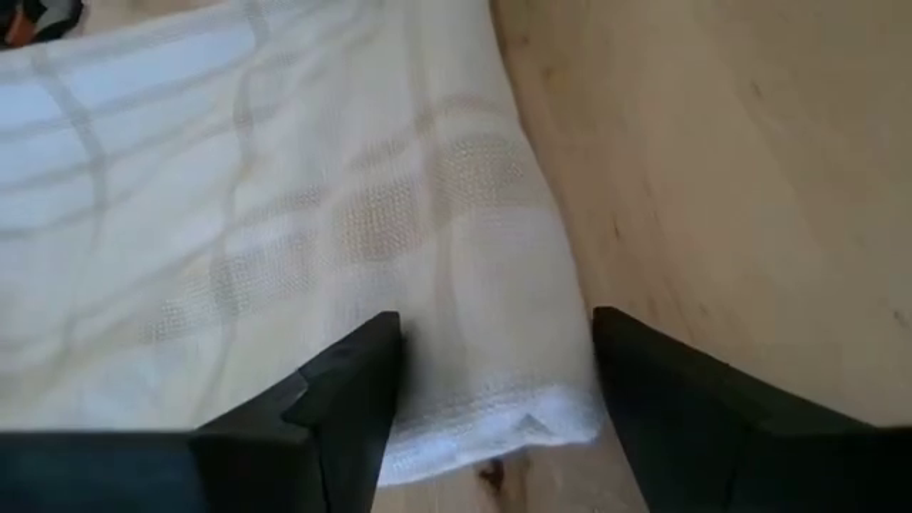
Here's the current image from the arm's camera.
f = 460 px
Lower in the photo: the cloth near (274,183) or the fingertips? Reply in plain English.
The fingertips are lower in the photo.
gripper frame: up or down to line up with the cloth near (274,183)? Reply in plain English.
Move the gripper up.
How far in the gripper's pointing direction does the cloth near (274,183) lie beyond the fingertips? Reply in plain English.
The cloth near (274,183) is 0.046 m ahead.
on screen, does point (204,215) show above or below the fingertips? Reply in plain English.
In the camera image, point (204,215) is above the fingertips.
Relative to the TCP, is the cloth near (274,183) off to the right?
No
